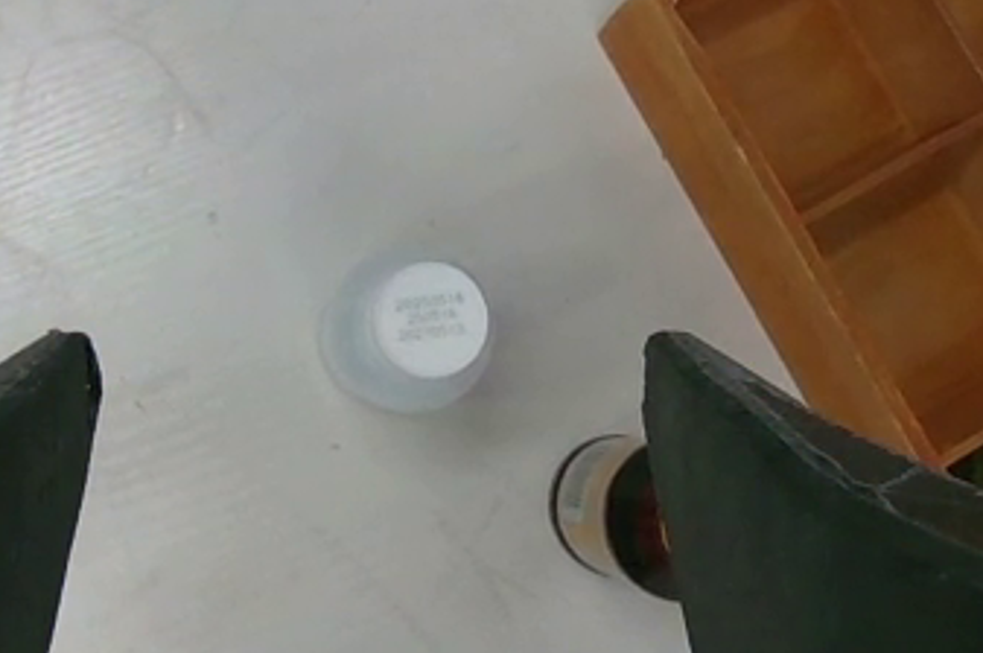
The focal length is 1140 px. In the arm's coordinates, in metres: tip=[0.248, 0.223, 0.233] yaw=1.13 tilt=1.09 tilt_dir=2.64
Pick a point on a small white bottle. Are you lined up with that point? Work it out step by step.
Small white bottle: at (403, 336)
Spot straight below the gripper: (286, 413)
Gap right in the picture ~ 0.023 m
Gap up in the picture ~ 0.014 m
Picture right, in the arm's axes = (cos(yaw), sin(yaw)) = (cos(1.13), sin(1.13)) = (0.427, 0.904)
Picture up, in the arm's axes = (-sin(yaw), cos(yaw)) = (-0.904, 0.427)
Move = gap right * picture right + gap up * picture up = 0.023 * (0.427, 0.904) + 0.014 * (-0.904, 0.427) = (-0.003, 0.027) m
Goal = tip + move = (0.248, 0.223) + (-0.003, 0.027) = (0.245, 0.250) m
Distance to move = sqrt((-0.003)**2 + 0.027**2) = 0.027 m
Lined up (within 0.02 m)? 0.027 >= 0.02, so no
